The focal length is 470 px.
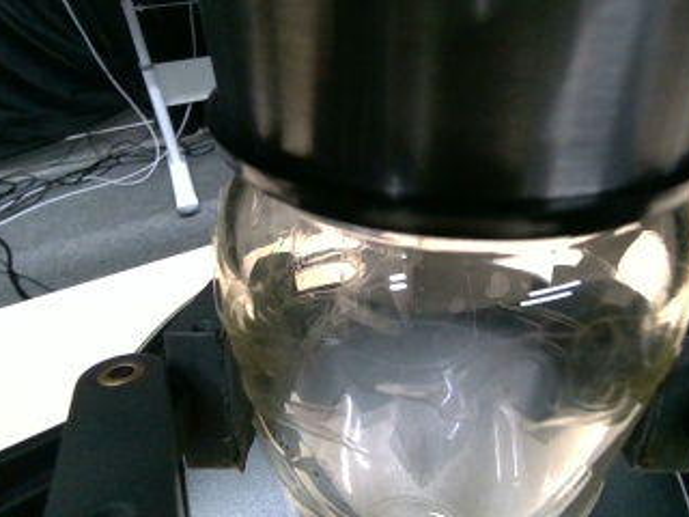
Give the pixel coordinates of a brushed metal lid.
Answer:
[463,98]

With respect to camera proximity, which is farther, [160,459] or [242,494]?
[242,494]

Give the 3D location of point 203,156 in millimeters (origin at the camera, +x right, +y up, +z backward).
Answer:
(-580, 425, -1990)

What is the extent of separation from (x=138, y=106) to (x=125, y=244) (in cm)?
67.1

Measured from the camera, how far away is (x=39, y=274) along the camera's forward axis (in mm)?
1434

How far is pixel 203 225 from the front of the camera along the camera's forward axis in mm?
1581

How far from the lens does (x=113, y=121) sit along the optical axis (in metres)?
1.960

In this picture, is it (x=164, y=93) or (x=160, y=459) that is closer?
(x=160, y=459)

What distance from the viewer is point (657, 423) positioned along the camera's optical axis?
0.075 metres

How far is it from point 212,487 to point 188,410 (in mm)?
161

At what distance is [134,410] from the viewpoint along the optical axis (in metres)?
0.065

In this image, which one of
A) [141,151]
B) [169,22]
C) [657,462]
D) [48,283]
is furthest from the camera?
[141,151]

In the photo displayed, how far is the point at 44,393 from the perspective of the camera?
0.892 feet

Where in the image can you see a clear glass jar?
(442, 313)

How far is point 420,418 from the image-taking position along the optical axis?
6.1 centimetres

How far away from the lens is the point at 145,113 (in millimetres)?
1911

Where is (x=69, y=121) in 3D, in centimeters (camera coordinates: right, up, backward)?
(-106.8, 53.5, -190.7)

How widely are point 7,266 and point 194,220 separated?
0.546 meters

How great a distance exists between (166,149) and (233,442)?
190.4 centimetres
